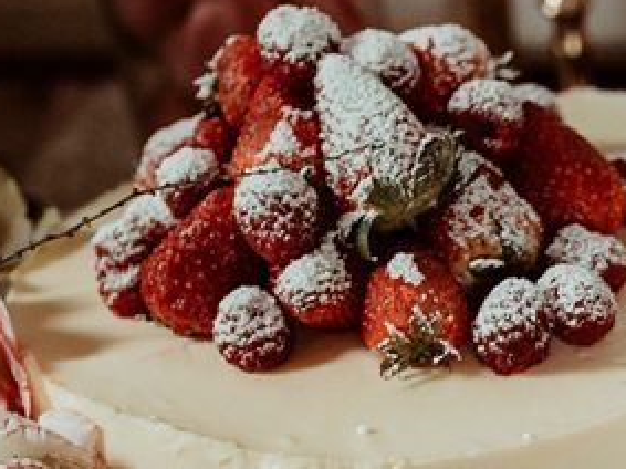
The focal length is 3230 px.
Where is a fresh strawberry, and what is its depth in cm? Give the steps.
Position in the image: (377, 151)
Edges: (332, 54), (410, 224)
Apparent size = sqrt((410 - 332)^2 + (224 - 54)^2) = 187 px
Real size ≈ 5.1 cm
Distance from the camera = focal length * real size / apparent size = 3230 * 5.1 / 187 = 88.1 cm
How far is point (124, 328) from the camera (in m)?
0.92
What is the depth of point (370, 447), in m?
0.86
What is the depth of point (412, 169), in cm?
86.8
